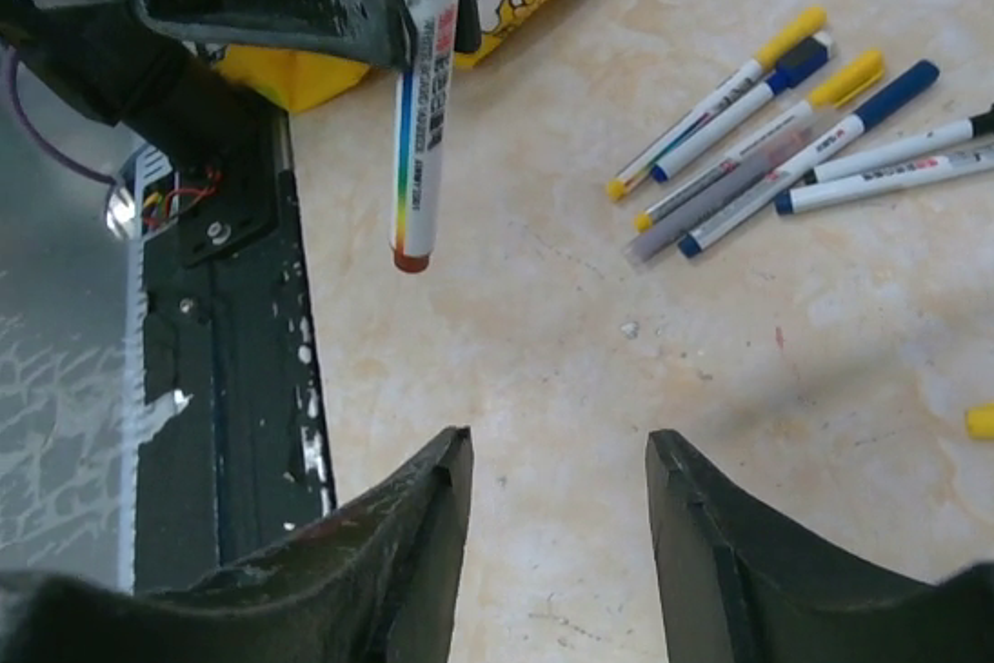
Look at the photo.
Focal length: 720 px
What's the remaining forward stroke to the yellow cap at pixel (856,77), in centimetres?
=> Roughly 23.0cm
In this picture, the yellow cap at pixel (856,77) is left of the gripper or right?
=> Right
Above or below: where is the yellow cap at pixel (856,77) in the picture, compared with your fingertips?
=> Above
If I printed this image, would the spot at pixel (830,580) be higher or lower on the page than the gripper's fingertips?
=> Lower
